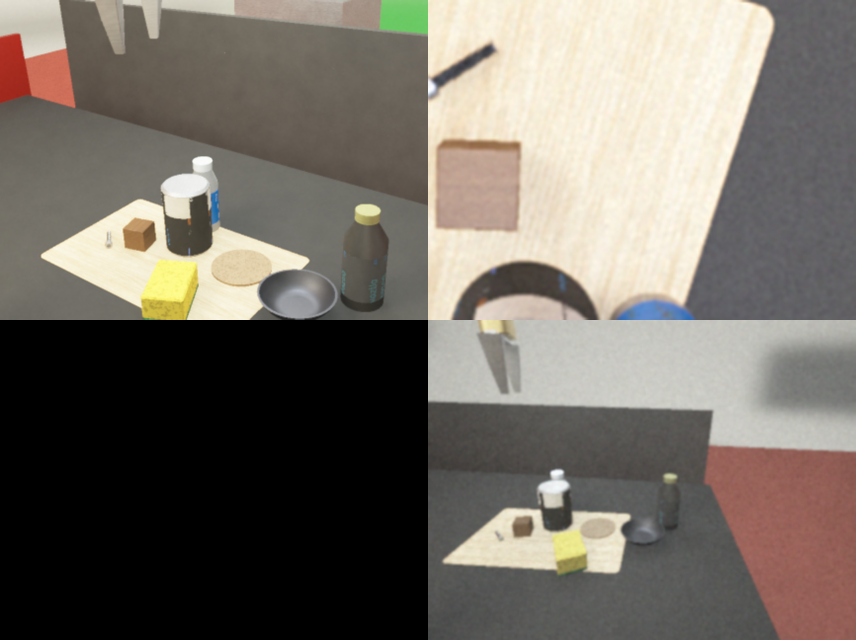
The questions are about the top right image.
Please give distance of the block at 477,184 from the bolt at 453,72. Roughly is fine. roughly 2 inches
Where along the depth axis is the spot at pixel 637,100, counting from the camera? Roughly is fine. 18 inches, roughly.
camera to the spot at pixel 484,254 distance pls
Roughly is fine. Roughly 18 inches.
